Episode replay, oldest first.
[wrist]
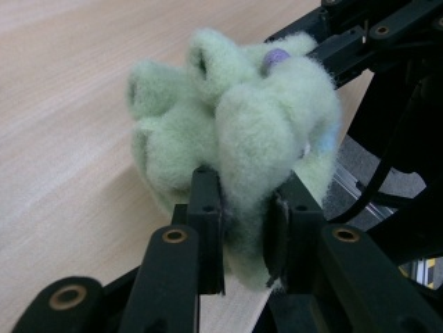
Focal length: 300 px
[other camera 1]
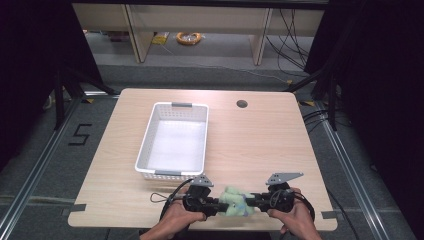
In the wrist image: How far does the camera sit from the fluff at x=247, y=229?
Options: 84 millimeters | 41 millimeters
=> 84 millimeters
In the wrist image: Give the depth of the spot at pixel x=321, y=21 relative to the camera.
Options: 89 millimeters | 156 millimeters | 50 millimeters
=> 156 millimeters
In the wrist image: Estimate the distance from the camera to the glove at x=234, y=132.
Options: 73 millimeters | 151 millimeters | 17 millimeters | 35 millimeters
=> 73 millimeters
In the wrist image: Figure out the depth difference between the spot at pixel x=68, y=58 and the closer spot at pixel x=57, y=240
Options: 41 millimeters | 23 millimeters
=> 41 millimeters
